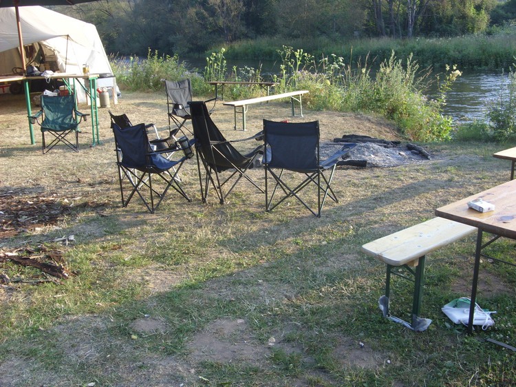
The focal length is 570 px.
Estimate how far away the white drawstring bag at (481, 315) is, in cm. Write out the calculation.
Edge pixels: (441, 310), (493, 320)
True size: about 33.2 cm
Size in the image = sqrt((493 - 441)^2 + (320 - 310)^2) = 53 px
Distance = focal length * true size / size in the image = 570 * 33.2 / 53 = 357.1 cm
